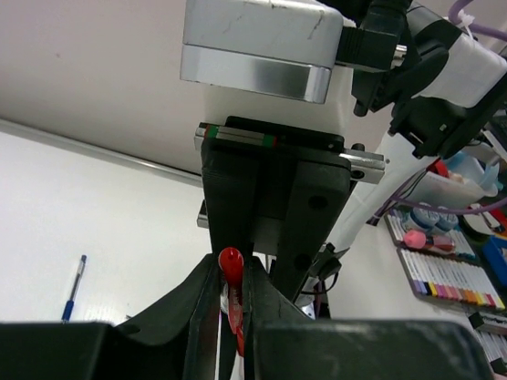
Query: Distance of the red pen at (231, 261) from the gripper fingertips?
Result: about 20 millimeters
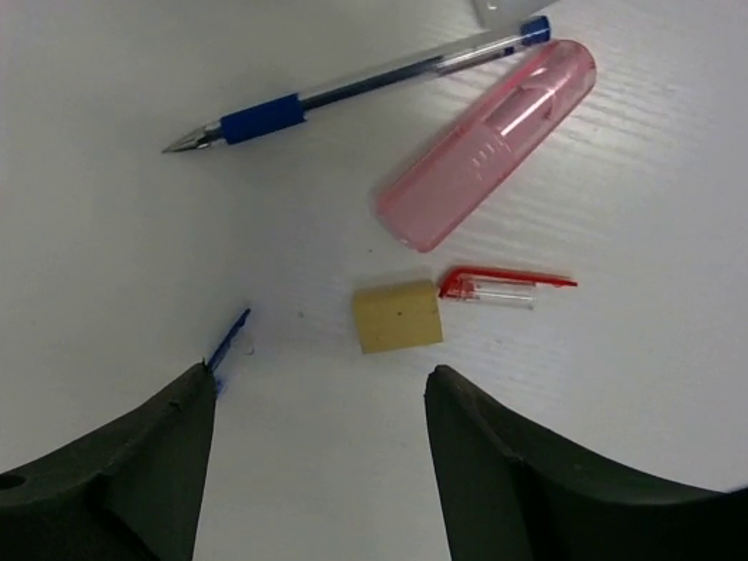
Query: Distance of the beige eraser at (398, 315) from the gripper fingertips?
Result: about 75 millimeters
